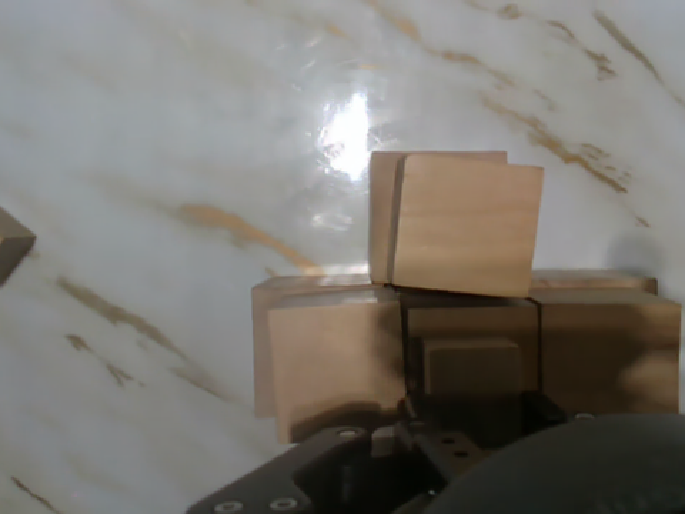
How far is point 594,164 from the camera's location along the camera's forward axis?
1.093ft

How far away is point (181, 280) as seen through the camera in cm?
34.5

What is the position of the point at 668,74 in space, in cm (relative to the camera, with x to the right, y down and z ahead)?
(16.8, -9.4, 32.9)

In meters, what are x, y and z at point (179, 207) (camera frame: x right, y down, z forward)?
(-0.086, -0.026, 0.343)

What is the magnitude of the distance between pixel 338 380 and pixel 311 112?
159 mm

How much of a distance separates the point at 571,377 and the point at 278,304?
11.1 cm

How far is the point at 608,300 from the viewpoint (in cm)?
23.7

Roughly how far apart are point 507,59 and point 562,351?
0.554ft

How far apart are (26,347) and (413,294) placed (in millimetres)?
222

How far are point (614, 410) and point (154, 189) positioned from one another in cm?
24.4

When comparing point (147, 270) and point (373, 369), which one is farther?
point (147, 270)

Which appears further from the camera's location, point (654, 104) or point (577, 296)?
point (654, 104)

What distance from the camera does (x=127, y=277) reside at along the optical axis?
34.5cm

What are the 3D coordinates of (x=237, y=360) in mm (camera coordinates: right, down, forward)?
(-56, 55, 346)

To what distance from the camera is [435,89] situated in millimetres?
334

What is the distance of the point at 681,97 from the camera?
329 mm

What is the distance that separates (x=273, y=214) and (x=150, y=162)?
0.069 metres

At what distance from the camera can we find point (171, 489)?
0.351 m

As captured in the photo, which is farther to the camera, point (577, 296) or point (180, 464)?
point (180, 464)

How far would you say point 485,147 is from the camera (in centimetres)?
33.5

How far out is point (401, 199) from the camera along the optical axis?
8.99 inches
